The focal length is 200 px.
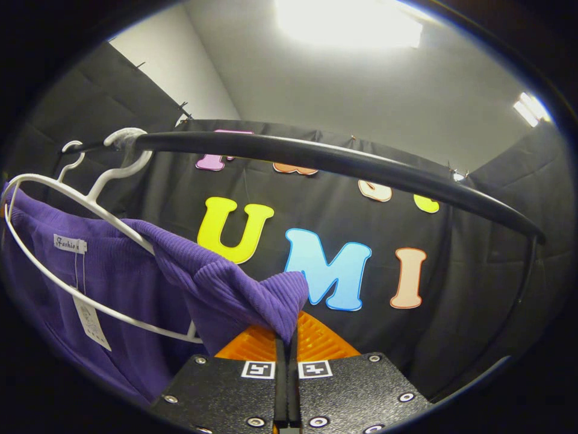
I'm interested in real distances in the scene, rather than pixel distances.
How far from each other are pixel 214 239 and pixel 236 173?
38.4 centimetres

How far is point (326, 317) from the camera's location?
1.947 feet

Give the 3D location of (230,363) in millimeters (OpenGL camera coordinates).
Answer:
(-25, -72, -58)

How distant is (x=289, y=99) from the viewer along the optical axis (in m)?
2.063

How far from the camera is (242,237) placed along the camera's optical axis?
0.764 m

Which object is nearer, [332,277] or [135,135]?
[135,135]

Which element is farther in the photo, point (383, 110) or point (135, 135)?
point (383, 110)

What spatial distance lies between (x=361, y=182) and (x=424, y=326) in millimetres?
822

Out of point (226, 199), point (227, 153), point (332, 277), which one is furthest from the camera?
point (226, 199)

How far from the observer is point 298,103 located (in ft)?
6.890

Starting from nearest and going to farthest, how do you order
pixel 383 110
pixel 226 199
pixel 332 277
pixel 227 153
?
pixel 227 153, pixel 332 277, pixel 226 199, pixel 383 110

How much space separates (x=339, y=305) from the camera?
60.8 centimetres

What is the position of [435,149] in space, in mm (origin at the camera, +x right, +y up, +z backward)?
(2112, 1118, -2039)

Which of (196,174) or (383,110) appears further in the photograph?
(383,110)

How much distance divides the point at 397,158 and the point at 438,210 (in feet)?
1.317

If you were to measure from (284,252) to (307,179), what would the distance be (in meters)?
0.396

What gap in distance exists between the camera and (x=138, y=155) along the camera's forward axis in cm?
13.0

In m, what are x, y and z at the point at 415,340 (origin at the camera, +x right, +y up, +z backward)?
(0.558, -0.605, -0.532)

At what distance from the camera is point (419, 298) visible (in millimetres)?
606

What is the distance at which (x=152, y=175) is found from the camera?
885 millimetres

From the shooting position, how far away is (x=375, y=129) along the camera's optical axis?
7.179 feet

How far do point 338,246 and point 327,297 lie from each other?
0.224 meters

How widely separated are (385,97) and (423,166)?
1412mm
